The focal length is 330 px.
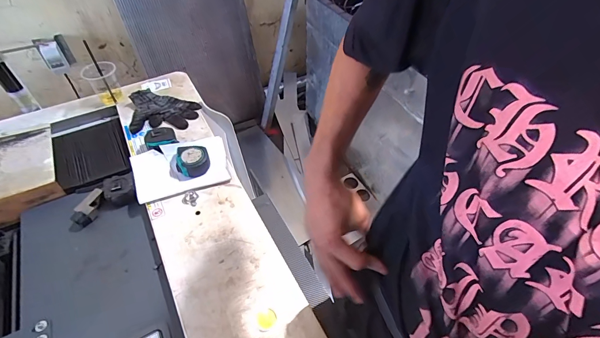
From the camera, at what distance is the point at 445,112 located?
296mm

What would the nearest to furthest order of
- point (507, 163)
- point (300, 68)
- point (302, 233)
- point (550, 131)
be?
1. point (550, 131)
2. point (507, 163)
3. point (302, 233)
4. point (300, 68)

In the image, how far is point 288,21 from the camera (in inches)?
69.88

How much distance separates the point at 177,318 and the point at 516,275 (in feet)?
1.814

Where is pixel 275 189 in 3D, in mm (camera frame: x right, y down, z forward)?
(-136, 113, 1823)

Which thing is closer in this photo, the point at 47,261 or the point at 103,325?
the point at 103,325

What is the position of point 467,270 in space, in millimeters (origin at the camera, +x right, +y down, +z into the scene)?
(152, 92, 298)

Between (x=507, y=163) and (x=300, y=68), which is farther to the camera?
(x=300, y=68)

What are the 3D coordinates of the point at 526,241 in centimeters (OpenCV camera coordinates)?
(16.8, 5.4, 24.4)

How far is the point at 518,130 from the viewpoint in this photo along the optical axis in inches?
8.64

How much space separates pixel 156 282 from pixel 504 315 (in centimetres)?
58.9

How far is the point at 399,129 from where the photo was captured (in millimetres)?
1506

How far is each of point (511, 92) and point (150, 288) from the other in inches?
25.88

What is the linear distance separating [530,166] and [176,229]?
0.640 metres

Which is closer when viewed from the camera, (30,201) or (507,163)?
(507,163)

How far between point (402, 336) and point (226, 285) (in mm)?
342

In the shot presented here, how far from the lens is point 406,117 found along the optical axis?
4.870 feet

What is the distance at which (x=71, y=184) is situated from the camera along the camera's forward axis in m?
0.796

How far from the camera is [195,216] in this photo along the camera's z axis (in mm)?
711

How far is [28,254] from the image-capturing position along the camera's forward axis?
2.254ft

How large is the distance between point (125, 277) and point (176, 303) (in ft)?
0.450

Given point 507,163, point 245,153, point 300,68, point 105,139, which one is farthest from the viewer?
point 300,68

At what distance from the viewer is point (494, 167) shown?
23.9cm
